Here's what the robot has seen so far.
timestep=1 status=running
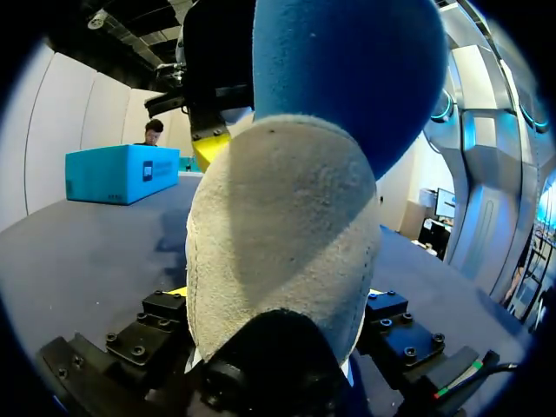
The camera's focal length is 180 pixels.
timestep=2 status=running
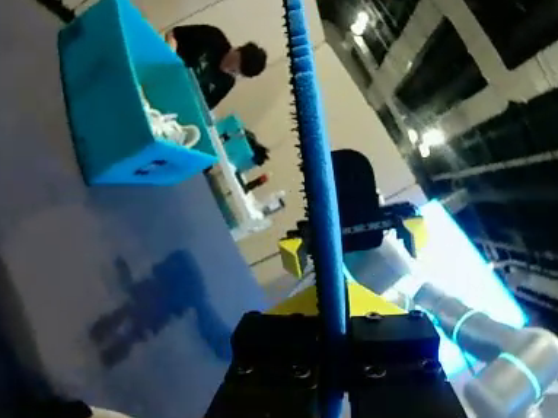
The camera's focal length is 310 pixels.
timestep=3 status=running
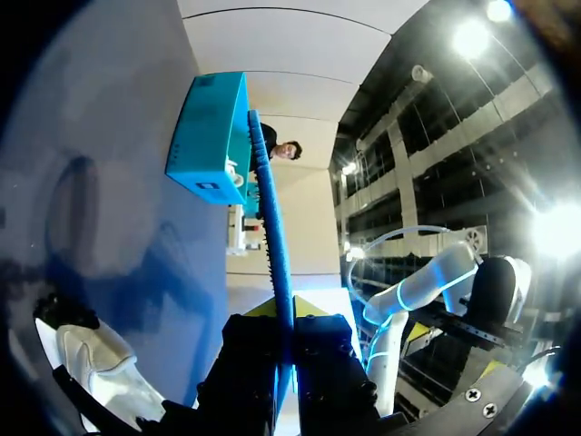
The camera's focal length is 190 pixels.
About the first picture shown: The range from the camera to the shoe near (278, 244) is 1.9 inches.
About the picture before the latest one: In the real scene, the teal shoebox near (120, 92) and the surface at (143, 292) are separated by 11.6 inches, point to point.
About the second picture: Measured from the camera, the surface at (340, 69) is 102.8 inches away.
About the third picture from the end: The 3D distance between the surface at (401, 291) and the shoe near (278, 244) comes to 8.0 inches.
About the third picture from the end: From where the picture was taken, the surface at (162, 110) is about 4.4 inches away.
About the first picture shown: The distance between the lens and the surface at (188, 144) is 91.4 inches.
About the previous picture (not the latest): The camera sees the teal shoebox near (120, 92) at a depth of 15.1 inches.
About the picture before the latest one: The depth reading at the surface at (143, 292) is 17.2 inches.
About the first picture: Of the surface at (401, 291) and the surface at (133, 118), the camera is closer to the surface at (401, 291).
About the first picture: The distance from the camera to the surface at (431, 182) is 84.2 inches.
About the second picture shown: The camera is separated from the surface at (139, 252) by 18.8 inches.
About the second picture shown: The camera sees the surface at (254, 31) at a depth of 96.2 inches.
